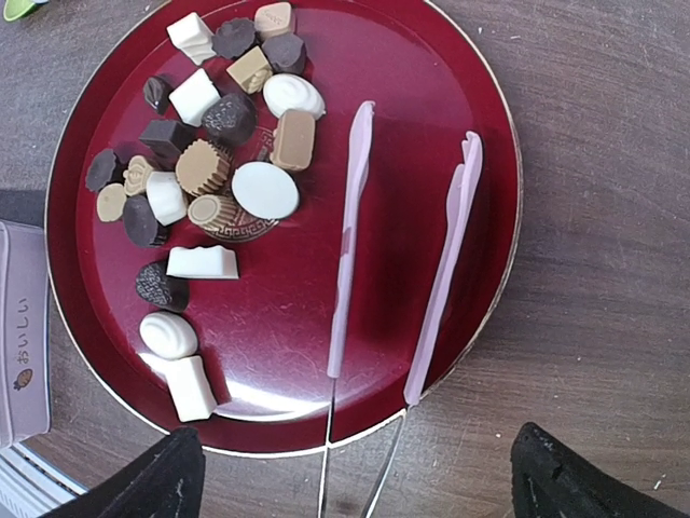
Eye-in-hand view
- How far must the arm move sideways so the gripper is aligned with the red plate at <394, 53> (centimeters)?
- 2.4 cm right
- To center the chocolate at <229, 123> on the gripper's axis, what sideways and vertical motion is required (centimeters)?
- 7.0 cm left, 7.9 cm up
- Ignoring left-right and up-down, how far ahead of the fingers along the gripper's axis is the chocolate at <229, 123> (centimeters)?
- roughly 14.1 cm
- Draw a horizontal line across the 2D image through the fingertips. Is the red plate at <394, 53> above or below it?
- above
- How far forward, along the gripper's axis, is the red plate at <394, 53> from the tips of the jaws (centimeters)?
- roughly 16.6 cm
